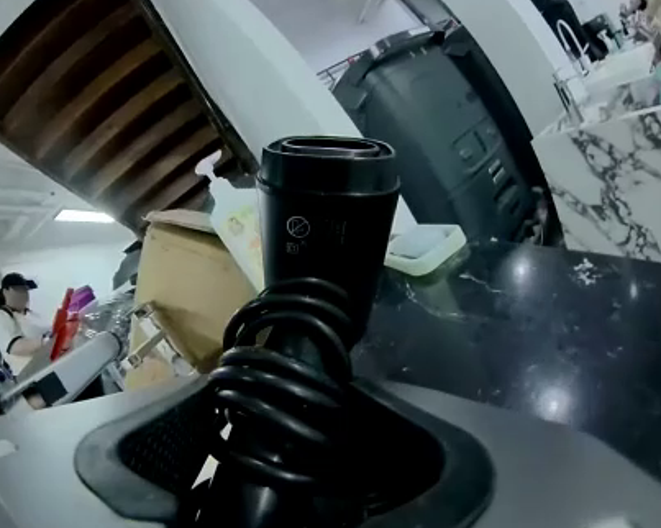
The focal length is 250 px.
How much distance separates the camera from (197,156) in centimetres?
187.2

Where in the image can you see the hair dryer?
(323, 223)

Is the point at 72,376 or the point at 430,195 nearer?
the point at 72,376

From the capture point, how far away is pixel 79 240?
233.2cm

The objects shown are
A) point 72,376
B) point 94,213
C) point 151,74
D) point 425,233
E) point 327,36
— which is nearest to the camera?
point 72,376

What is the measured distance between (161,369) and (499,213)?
1212mm

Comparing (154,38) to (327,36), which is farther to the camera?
(327,36)

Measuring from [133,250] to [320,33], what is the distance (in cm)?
532.3

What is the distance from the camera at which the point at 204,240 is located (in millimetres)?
418

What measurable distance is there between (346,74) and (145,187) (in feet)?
6.194

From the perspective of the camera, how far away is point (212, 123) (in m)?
1.684

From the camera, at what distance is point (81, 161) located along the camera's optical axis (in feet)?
3.729

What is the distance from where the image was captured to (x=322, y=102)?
66.3cm

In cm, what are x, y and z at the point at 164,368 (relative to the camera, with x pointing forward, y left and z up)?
(46.3, 36.8, -24.7)

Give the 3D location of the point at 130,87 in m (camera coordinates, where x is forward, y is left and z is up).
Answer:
(1.097, 1.304, 1.214)

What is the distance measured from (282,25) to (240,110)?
13.095 feet

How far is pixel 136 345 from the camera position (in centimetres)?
42.8

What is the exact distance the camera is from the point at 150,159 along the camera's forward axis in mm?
1604
